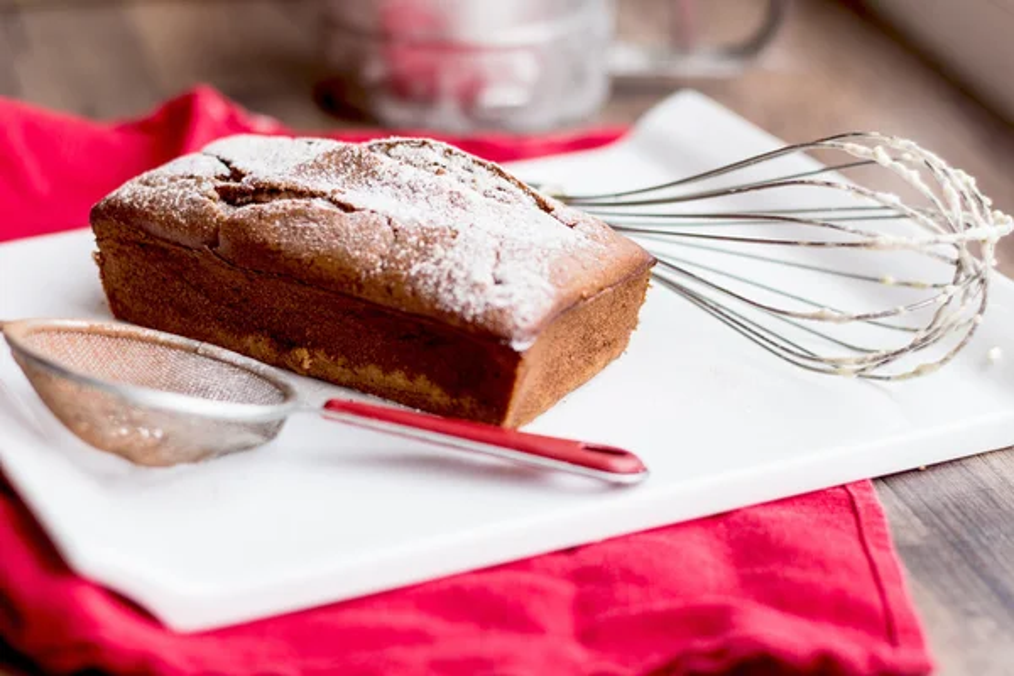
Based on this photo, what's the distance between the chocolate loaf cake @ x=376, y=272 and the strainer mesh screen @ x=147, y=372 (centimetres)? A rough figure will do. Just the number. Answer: 7
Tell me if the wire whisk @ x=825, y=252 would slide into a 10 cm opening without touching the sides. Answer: yes
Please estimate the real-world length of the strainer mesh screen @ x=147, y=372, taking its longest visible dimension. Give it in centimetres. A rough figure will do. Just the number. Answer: 8
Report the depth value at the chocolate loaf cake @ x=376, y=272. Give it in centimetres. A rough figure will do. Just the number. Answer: 54
